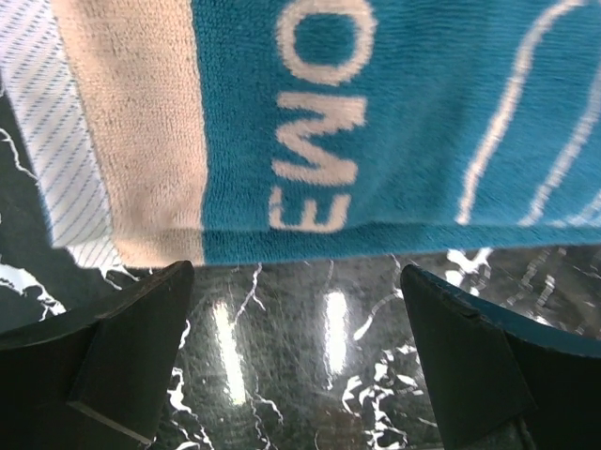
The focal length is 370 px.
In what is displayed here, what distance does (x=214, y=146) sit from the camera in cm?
12.5

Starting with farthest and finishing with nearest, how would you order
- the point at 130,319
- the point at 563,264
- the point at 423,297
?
the point at 563,264
the point at 423,297
the point at 130,319

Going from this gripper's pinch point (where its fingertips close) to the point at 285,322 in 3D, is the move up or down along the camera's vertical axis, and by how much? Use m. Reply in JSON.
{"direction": "down", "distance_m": 0.031}

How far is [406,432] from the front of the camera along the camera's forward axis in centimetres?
25.6

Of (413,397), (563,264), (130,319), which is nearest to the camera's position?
(130,319)

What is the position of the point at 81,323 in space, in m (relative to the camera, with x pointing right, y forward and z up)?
(-0.050, 0.083, -0.022)

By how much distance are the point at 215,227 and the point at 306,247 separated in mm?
38

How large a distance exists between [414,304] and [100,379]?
0.103 metres

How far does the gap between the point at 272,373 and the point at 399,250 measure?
11.2cm

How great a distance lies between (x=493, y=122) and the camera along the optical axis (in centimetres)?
11.9

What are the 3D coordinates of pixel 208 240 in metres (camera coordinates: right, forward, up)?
(-0.038, 0.148, -0.005)

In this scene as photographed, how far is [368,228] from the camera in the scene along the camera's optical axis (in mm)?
150

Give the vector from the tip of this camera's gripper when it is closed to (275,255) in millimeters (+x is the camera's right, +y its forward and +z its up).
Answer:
(-9, 4, 8)

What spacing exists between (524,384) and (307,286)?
4.79 inches

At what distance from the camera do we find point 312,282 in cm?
18.3

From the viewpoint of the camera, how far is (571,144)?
121mm

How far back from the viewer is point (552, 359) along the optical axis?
0.203ft

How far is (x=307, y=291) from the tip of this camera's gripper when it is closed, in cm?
3.9

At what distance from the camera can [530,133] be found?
0.395 ft

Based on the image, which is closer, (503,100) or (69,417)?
(69,417)

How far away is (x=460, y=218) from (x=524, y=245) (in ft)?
0.124

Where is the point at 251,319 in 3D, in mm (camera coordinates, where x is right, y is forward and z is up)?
(-27, 193, -48)

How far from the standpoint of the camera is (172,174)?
0.129m

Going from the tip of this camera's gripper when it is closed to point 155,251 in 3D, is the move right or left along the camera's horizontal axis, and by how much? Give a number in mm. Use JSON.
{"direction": "left", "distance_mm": 58}

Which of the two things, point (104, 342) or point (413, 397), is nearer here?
point (104, 342)

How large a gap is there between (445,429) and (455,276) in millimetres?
95

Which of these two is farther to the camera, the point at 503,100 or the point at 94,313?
the point at 503,100
